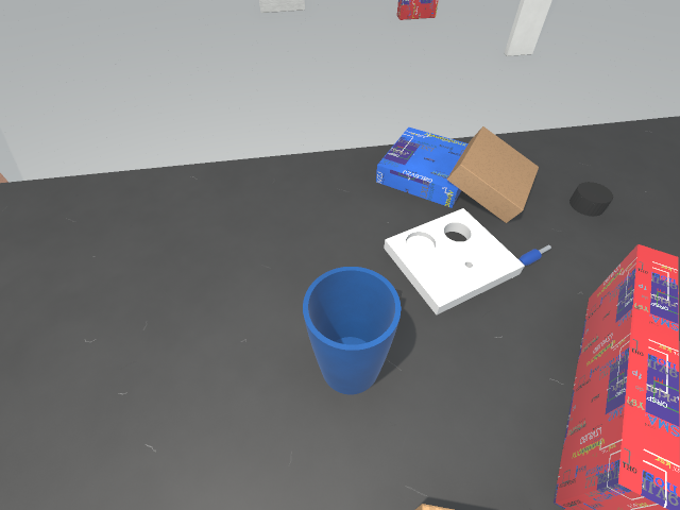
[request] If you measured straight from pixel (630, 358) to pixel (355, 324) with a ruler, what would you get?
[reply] 0.166m
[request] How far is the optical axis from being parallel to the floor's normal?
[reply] 40 degrees
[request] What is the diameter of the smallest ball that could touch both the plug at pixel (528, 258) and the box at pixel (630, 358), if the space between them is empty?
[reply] 0.050m
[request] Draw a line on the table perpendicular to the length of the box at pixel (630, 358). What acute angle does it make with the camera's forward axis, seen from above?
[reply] 60 degrees
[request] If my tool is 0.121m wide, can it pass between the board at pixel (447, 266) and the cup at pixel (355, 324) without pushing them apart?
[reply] no
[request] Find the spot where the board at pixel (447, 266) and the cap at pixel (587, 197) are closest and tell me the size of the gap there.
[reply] 0.112m
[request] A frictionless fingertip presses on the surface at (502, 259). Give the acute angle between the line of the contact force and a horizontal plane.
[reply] 90 degrees
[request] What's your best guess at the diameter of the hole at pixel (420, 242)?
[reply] 0.028m
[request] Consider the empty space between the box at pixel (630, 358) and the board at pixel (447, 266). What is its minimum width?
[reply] 0.057m
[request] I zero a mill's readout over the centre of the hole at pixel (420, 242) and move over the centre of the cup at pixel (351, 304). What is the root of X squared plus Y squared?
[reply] 0.132m
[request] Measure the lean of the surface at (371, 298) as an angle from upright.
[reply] 4 degrees
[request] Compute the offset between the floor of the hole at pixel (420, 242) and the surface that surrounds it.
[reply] 0.005m
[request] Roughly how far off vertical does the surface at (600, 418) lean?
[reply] 0 degrees
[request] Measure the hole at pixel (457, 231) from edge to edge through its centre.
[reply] 0.025m
